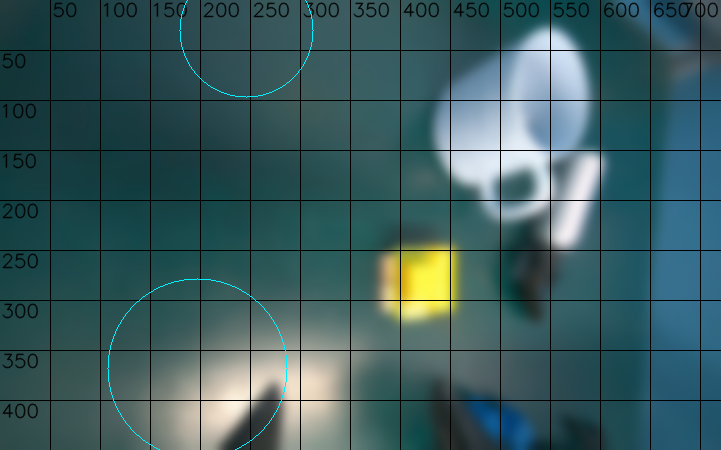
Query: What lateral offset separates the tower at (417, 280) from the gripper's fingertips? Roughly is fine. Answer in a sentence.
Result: It's 5 centimetres right.
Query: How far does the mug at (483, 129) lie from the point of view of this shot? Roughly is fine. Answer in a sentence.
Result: The mug at (483, 129) sits about 21 centimetres away.
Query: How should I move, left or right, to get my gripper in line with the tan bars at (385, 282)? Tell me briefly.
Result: Going by the photo, right.
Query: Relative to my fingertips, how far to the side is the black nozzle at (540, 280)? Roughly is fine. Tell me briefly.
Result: 21 centimetres right, roughly.
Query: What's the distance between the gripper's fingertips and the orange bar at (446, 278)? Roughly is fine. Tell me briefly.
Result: 17 centimetres from the fingertips.
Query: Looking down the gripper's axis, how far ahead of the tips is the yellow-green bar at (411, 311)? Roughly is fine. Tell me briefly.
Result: Approximately 11 centimetres.
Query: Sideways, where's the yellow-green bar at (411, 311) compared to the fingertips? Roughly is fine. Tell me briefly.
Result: 5 centimetres right.
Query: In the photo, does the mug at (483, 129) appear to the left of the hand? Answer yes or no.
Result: no
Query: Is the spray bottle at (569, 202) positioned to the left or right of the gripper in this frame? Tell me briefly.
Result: Right, that's it.
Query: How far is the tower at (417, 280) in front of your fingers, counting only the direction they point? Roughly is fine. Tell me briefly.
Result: Approximately 11 centimetres.
